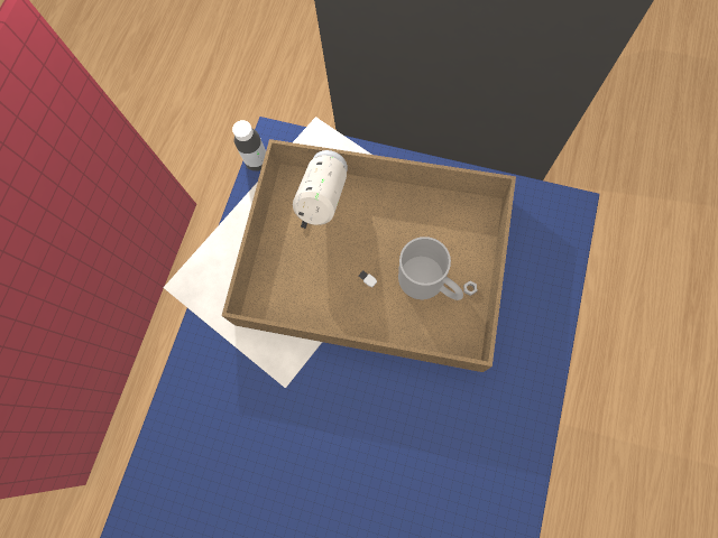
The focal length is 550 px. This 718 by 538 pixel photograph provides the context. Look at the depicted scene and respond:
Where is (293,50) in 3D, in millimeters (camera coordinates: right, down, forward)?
(-214, -713, 1781)

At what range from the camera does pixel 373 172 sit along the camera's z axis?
92.0 centimetres

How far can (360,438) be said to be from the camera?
2.696 feet

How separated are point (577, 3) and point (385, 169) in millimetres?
477

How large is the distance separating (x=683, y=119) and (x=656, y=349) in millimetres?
716

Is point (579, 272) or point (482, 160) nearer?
point (579, 272)

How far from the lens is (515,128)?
4.559ft

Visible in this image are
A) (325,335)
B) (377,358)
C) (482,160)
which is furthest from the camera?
(482,160)

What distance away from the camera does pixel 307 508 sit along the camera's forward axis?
797mm

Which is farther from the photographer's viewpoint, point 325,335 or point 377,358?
point 377,358

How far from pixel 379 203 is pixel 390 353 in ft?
0.846

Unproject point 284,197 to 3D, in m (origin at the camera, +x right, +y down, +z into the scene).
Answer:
(-0.129, -0.123, 0.939)

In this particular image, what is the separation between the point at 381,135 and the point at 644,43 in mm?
904

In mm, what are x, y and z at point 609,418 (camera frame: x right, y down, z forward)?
(646, 386, 1403)

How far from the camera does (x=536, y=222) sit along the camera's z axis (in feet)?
2.981

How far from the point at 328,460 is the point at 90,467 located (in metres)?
0.919

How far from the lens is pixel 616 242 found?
1.539 meters

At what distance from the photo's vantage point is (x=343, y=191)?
938 mm

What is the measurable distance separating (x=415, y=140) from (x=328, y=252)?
0.789 m

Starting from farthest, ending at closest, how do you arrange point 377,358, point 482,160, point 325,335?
point 482,160 > point 377,358 > point 325,335

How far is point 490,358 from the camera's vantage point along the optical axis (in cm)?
77.2

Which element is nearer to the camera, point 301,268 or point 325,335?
point 325,335

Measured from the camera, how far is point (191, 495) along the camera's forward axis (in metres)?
0.810
